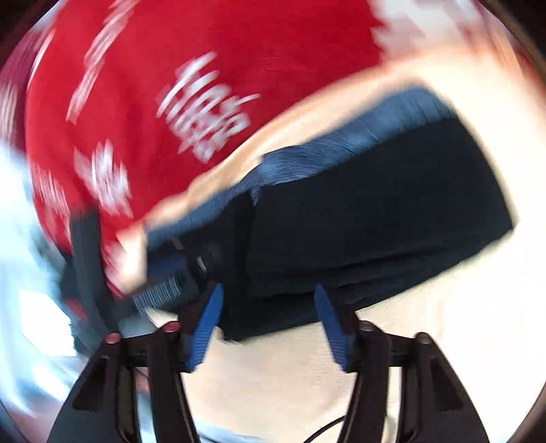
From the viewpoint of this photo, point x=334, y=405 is 14.6 cm away.
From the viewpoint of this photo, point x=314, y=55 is 18.5 cm away.
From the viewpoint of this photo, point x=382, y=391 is 4.2 cm away.
